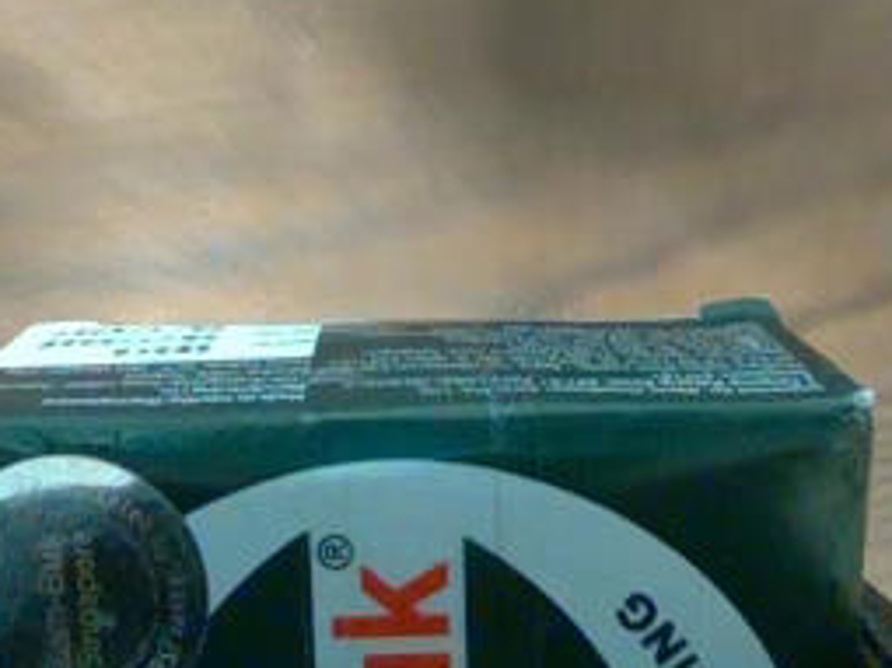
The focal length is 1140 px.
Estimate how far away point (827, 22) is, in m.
0.239
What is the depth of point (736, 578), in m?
0.072
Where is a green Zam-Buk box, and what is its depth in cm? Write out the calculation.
Position in the image: (491, 666)
Edges: (26, 589), (858, 589)
Size in pixels = 858 − 26 = 832 px
Actual size ≈ 5.3 cm
Distance = focal length × actual size ÷ size in pixels = 1140 × 5.3 ÷ 832 = 7.3 cm
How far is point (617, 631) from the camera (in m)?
0.072
